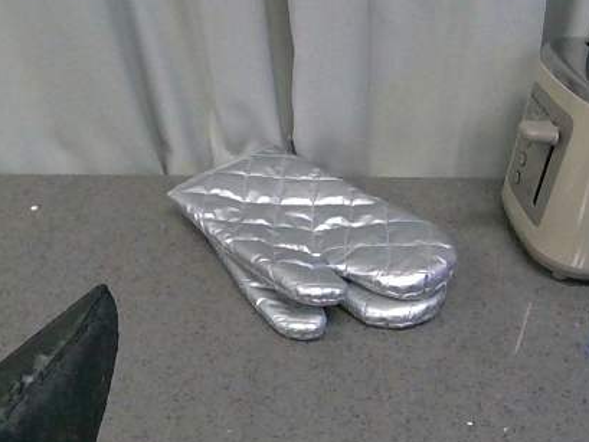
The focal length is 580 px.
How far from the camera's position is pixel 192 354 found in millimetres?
452

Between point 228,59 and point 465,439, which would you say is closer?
point 465,439

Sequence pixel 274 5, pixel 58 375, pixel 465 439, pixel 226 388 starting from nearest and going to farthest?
pixel 58 375 → pixel 465 439 → pixel 226 388 → pixel 274 5

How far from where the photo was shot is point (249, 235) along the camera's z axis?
1.695 ft

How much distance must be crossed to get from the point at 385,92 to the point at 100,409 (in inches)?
22.46

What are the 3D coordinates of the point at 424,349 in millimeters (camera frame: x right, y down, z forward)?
(103, 102, 463)

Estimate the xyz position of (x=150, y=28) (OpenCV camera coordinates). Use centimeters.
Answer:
(-14.7, -19.6, 57.5)

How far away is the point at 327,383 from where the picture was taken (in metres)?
0.432

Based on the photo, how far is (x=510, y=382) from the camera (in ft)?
1.433

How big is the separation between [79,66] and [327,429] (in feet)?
1.428

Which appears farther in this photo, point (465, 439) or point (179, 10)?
point (179, 10)

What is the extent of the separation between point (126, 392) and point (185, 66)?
1.128 feet

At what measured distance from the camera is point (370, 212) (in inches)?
21.49

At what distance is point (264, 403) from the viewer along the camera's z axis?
41.5 centimetres

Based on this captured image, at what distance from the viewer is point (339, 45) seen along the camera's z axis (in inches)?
22.23

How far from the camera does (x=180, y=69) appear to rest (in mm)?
609

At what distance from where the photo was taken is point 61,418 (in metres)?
0.080

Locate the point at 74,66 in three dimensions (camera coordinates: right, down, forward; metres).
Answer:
(-0.230, -0.161, 0.591)

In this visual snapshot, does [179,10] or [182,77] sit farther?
[182,77]

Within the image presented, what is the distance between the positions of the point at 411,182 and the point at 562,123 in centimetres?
22.5

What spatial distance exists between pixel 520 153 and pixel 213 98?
0.318m

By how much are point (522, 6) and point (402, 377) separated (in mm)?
375

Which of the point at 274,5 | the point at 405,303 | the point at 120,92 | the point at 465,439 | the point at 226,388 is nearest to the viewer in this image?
the point at 465,439
